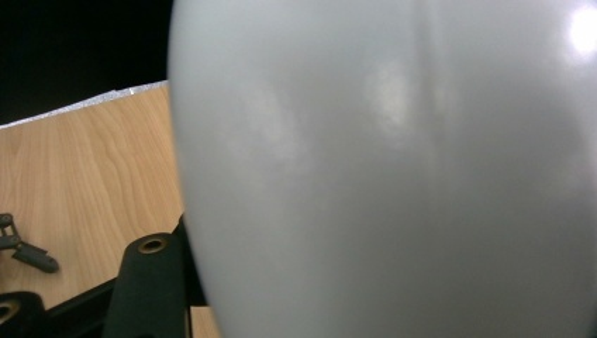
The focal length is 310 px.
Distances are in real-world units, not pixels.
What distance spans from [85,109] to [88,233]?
0.233 m

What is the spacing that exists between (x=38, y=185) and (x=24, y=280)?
0.128 m

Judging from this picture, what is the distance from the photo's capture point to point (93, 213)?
14.10 inches

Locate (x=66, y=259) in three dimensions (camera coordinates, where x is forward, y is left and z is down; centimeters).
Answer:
(32.2, 24.5, 9.7)

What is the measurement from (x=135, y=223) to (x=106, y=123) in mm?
196

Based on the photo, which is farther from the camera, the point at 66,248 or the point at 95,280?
the point at 66,248

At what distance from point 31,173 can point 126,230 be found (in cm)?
16.6

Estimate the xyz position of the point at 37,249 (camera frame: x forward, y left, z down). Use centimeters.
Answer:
(29.3, 25.1, 7.9)

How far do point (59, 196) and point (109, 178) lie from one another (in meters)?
0.056

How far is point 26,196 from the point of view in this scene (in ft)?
1.209

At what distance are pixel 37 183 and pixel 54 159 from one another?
0.041 metres

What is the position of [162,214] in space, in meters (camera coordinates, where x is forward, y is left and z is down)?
(0.361, 0.160, 0.055)

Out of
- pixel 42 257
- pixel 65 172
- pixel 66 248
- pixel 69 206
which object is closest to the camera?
pixel 42 257

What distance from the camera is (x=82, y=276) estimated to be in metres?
0.311

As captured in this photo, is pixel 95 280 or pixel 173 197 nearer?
pixel 95 280

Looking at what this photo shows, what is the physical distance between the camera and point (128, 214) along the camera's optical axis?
1.179ft

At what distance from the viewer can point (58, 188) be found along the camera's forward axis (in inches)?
14.91

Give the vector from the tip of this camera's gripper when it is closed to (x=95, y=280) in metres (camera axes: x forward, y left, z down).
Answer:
(0.197, 0.215, 0.108)

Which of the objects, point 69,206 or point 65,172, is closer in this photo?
point 69,206

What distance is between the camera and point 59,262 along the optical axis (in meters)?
0.320

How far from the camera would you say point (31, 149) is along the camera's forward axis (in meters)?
0.416

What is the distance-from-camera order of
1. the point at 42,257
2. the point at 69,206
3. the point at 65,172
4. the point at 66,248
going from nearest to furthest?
1. the point at 42,257
2. the point at 66,248
3. the point at 69,206
4. the point at 65,172

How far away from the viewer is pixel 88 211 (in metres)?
0.360

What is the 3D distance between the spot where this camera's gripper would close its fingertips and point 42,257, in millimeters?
322

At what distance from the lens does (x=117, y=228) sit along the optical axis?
0.347 meters
